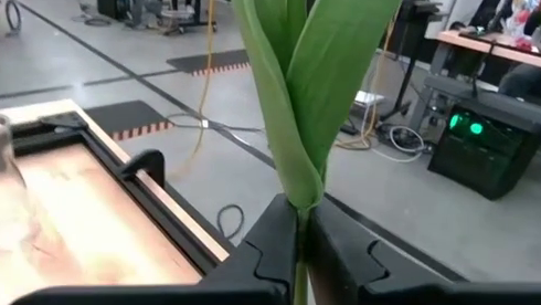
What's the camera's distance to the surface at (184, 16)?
4.66 m
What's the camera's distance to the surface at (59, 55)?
3.28 m
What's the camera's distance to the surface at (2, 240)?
0.38 m
